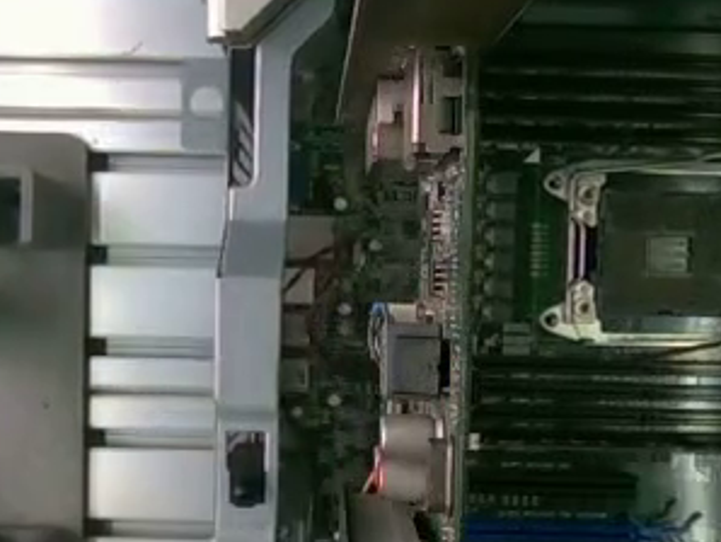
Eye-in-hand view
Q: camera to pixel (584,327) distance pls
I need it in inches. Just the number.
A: 15.5
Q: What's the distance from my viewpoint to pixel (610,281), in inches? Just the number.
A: 15.5
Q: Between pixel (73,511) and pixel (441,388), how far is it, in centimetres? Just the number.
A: 31.0
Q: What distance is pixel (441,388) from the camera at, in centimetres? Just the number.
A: 14.0
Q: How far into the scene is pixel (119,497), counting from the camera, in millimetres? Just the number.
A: 410
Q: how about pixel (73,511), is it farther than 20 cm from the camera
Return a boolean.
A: True
